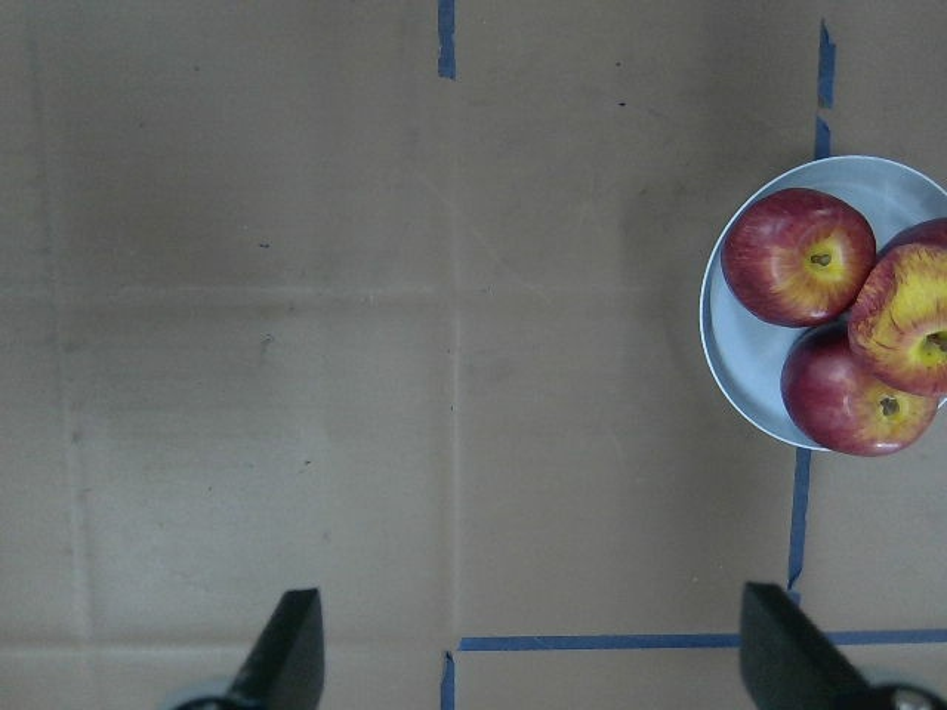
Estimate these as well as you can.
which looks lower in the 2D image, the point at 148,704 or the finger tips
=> In the 2D image, the point at 148,704 appears lower than the finger tips.
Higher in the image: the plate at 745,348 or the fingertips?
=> In the image, the plate at 745,348 appears higher than the fingertips.
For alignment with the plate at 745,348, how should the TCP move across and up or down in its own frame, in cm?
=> It's 15.7cm right and 3.4cm up.
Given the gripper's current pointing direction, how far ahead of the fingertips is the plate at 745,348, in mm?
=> Something like 286mm.
